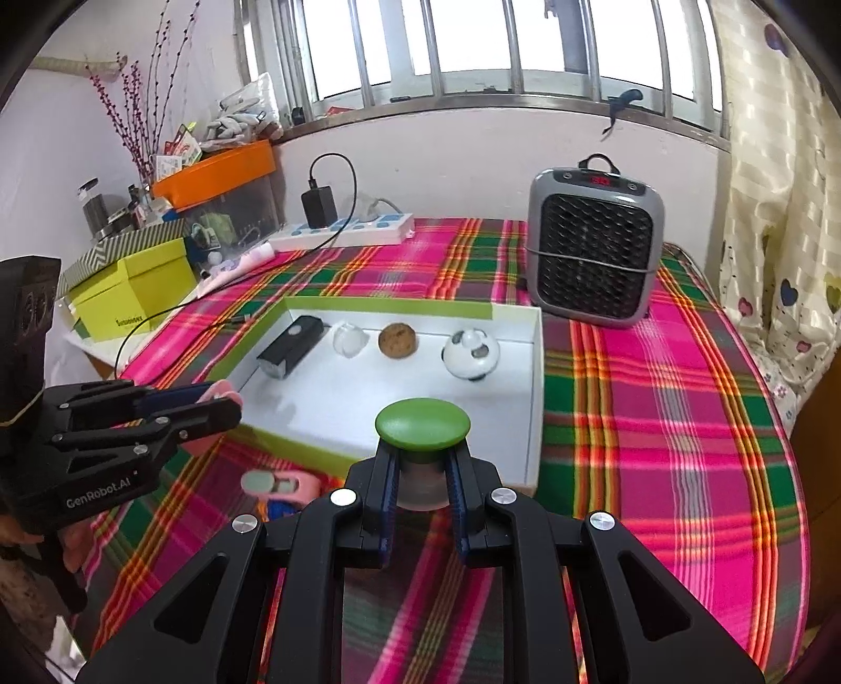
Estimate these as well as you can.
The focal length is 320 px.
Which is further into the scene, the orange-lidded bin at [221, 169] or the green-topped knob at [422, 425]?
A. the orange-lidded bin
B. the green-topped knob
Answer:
A. the orange-lidded bin
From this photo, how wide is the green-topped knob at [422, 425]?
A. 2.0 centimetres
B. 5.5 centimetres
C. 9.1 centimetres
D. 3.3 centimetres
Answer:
D. 3.3 centimetres
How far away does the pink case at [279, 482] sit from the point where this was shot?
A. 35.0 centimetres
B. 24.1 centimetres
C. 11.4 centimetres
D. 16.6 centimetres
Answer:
D. 16.6 centimetres
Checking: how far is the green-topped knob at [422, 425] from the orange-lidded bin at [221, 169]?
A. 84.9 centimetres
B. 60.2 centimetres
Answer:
B. 60.2 centimetres
